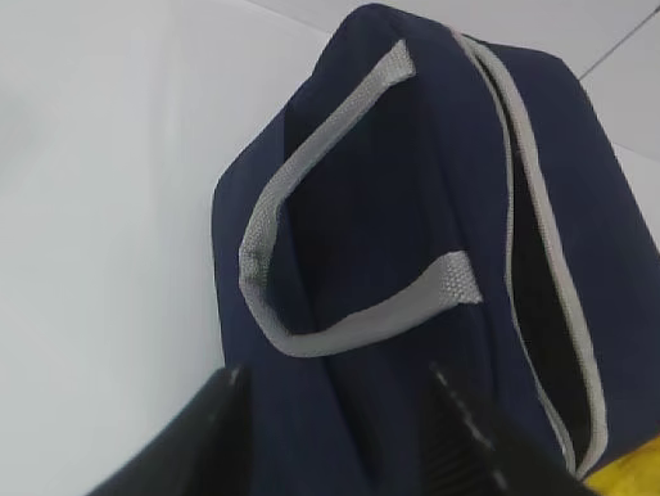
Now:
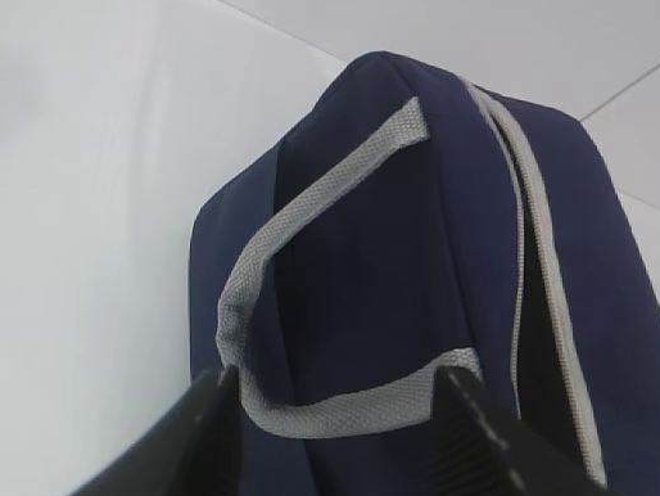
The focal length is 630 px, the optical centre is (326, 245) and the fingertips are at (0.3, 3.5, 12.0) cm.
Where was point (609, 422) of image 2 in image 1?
[596, 311]
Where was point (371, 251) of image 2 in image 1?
[372, 183]
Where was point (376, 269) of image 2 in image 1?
[378, 198]
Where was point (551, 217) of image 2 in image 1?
[535, 141]
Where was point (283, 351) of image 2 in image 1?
[300, 286]
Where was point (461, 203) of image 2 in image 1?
[449, 130]
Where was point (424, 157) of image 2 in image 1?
[413, 93]
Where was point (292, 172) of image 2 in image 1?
[296, 129]
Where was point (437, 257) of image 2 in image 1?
[429, 179]
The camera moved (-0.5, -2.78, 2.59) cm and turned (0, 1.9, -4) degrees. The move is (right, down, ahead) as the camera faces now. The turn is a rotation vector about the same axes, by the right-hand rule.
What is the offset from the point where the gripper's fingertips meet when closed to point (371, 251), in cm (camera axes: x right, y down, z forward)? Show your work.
Same point in image 1: (372, 183)
Lens distortion: small
With the camera's turn undone = (372, 183) rotated by (0, -1.9, 4) degrees = (355, 186)
Parallax in y = 186 - 251 = -65 px
Pixels from centre = 186 - 245 = -59 px
Depth = (focal length × move down - pixels from centre × move ahead) / parallax = (630 × (-2.78) - (-59) × 2.59) / (-65) = (-1751.4 - (-152.81)) / (-65) = -1598.59 / (-65) = 24.6 cm
Right of the camera = (x - centre x) × depth / focal length = (371 - 326) × 24.6 / 630 = 1.8 cm
Down from the camera = (y - centre y) × depth / focal length = (251 - 245) × 24.6 / 630 = 0.2 cm
From the fingertips = (right, down, depth) - fingertips = (1.8, 0.2, 24.6) - (0.3, 3.5, 12.0) = (1.5, -3.3, 12.6) cm
Would closing now pinch that exact spot? no
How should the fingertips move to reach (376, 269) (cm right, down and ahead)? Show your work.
Same point in image 1: (378, 198)
Lens distortion: small
With the camera's turn undone = (378, 198) rotated by (0, -1.9, 4) degrees = (360, 201)
Parallax in y = 201 - 269 = -68 px
Pixels from centre = 201 - 245 = -44 px
Depth = (focal length × move down - pixels from centre × move ahead) / parallax = (630 × (-2.78) - (-44) × 2.59) / (-68) = (-1751.4 - (-113.96)) / (-68) = -1637.44 / (-68) = 24.1 cm
Right of the camera = (x - centre x) × depth / focal length = (376 - 326) × 24.1 / 630 = 1.9 cm
Down from the camera = (y - centre y) × depth / focal length = (269 - 245) × 24.1 / 630 = 0.9 cm
From the fingertips = (right, down, depth) - fingertips = (1.9, 0.9, 24.1) - (0.3, 3.5, 12.0) = (1.6, -2.6, 12.1) cm
Would closing now pinch that exact spot? no
